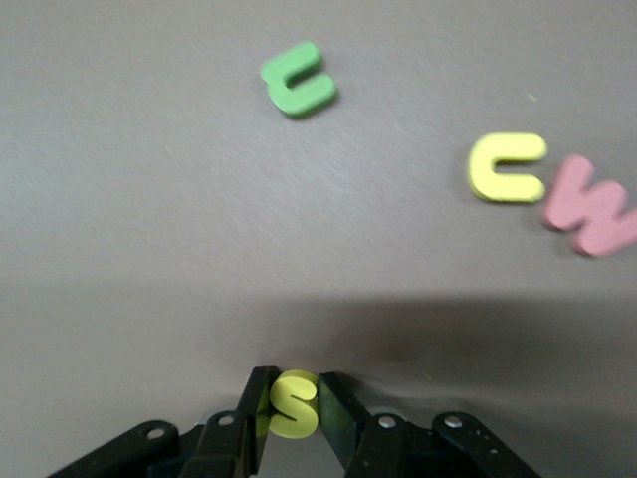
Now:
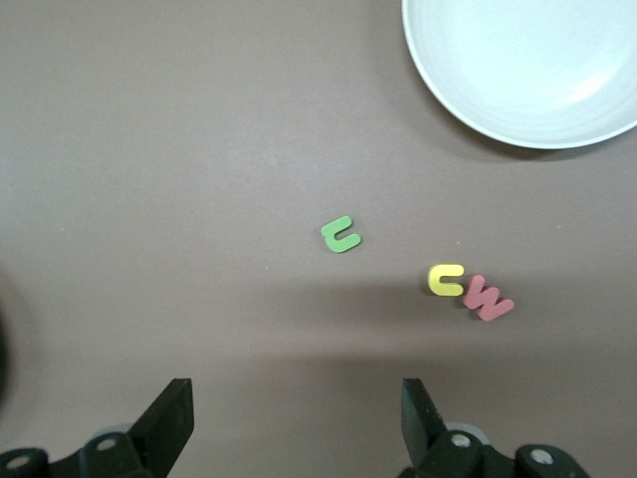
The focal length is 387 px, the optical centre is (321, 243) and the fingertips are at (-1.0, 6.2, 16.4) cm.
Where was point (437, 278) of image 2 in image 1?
[488, 162]
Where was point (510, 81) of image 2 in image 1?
out of view
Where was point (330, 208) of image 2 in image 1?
[281, 33]
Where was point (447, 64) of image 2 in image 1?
out of view
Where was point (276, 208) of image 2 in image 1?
[182, 35]
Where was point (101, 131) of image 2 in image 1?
out of view
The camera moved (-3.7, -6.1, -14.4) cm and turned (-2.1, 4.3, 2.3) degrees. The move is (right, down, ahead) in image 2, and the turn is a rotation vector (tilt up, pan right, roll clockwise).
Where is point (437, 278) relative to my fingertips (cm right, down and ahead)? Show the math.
Same point in image 1: (488, 162)
Lens distortion: small
Corrected for the turn = (488, 162) rotated by (2.1, -4.3, -2.3) degrees = (452, 144)
Parallax in y = 144 - 278 = -134 px
Pixels from centre = 144 - 243 = -99 px
Depth = (focal length × move down - pixels from centre × move ahead) / parallax = (387 × (-6.1) - (-99) × (-14.4)) / (-134) = (-2360.7 - 1425.6) / (-134) = -3786.3 / (-134) = 28.3 cm
Right of the camera = (x - centre x) × depth / focal length = (437 - 321) × 28.3 / 387 = 8.5 cm
Down from the camera = (y - centre y) × depth / focal length = (278 - 243) × 28.3 / 387 = 2.6 cm
From the fingertips = (right, down, depth) - fingertips = (8.5, 2.6, 28.3) - (-1.0, 6.2, 16.4) = (9.5, -3.6, 11.9) cm
Between the fingers? no
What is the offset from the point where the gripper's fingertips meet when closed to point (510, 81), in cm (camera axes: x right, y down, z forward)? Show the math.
Same point in image 1: out of view, so can't triangulate
Estimated depth ≈ 26.7 cm
Right of the camera ≈ 13.2 cm
Down from the camera ≈ -11.3 cm
From the fingertips = (right, down, depth) - fingertips = (13.2, -11.3, 26.7) - (-1.0, 6.2, 16.4) = (14.2, -17.5, 10.3) cm
Between the fingers? no
